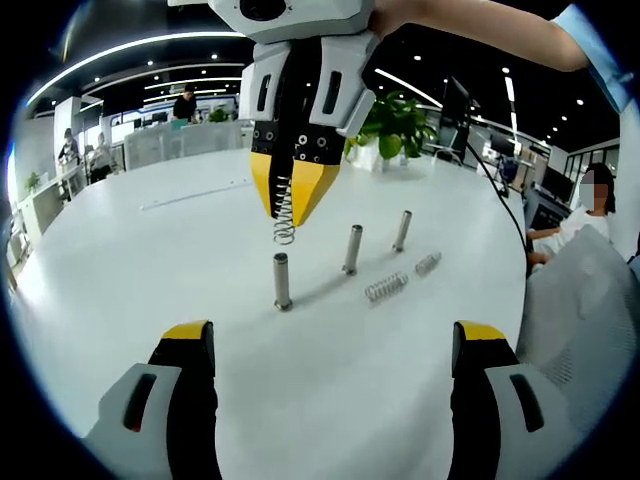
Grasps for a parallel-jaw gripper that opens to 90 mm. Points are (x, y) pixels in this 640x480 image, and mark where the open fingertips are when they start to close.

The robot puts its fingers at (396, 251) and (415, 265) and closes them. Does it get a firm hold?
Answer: No

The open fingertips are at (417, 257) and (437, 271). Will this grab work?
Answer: Yes

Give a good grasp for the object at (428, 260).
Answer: [[418, 257], [438, 270]]

